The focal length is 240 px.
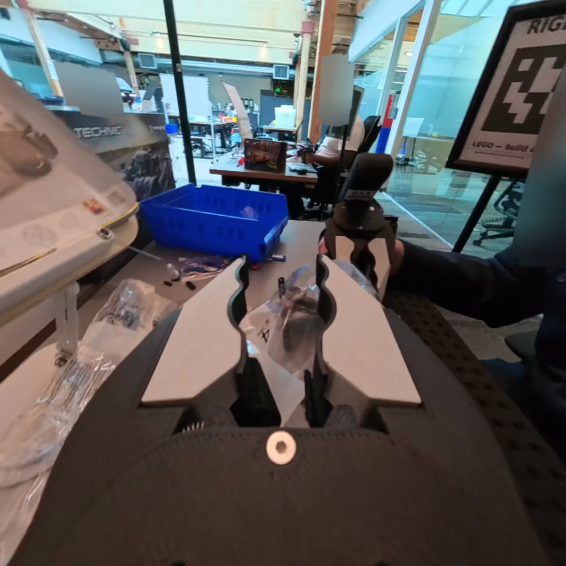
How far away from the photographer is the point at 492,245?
2.554 m

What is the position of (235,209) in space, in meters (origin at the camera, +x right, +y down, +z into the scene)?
(-0.136, -0.212, 0.681)

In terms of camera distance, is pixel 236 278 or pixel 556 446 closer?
pixel 236 278

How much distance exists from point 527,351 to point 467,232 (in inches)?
14.96

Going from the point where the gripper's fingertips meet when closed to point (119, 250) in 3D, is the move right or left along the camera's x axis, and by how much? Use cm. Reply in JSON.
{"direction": "left", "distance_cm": 16.3}

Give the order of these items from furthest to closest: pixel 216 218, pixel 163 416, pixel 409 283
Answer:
pixel 216 218 > pixel 409 283 > pixel 163 416

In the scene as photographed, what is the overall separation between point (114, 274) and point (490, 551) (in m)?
0.567

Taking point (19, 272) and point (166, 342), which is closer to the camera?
point (166, 342)

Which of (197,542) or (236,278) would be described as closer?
(197,542)

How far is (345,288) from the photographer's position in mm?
104

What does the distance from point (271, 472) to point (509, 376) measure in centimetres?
59.4

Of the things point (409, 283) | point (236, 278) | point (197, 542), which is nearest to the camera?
point (197, 542)

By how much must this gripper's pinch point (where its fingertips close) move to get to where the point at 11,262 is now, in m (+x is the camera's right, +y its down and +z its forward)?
(-0.179, 0.002, 0.004)

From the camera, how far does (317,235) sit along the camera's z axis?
0.692m

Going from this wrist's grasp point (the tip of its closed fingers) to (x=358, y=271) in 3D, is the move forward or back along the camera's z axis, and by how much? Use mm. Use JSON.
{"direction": "forward", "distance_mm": 88}

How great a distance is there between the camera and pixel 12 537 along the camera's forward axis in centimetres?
17.5

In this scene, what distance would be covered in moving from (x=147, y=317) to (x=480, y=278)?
564 millimetres

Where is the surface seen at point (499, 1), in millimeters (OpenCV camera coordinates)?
(2291, -2973, 2509)

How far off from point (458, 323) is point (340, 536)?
1839 millimetres

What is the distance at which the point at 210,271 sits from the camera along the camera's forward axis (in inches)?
19.24

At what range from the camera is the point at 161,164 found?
0.610 meters

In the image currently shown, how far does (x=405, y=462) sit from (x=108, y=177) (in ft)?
1.008

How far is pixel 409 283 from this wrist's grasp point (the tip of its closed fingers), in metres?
0.380

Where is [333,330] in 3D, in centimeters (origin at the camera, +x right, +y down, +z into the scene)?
(1.7, 1.7, 8.2)

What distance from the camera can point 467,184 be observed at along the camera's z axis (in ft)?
12.439

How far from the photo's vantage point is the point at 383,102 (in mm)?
4295

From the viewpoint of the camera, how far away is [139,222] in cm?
53.6
